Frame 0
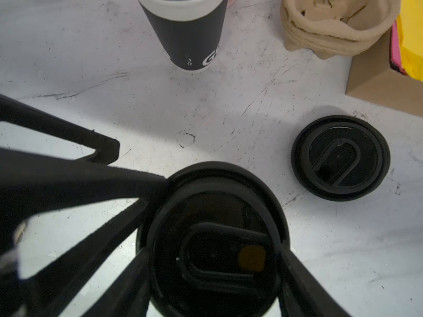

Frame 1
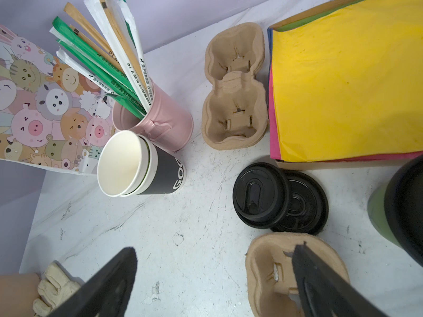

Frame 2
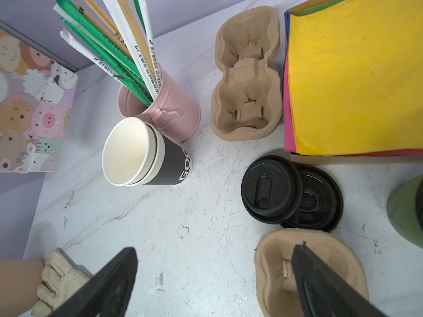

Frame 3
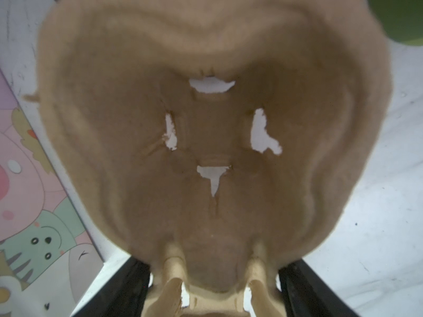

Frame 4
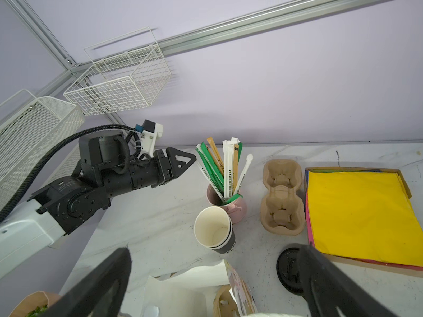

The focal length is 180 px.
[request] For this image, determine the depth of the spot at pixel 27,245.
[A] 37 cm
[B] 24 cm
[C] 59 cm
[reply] B
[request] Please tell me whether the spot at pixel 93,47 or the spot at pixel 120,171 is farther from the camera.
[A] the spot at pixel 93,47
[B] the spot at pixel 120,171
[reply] A
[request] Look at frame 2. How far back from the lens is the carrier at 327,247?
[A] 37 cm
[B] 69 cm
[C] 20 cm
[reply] C
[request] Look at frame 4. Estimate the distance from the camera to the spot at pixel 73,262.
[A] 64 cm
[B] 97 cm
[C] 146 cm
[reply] A
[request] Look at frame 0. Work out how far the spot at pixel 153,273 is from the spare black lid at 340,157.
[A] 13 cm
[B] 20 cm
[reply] B
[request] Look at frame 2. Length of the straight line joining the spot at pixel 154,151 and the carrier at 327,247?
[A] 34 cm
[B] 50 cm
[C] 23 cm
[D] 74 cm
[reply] C
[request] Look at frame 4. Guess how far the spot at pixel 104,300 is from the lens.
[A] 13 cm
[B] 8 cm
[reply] B
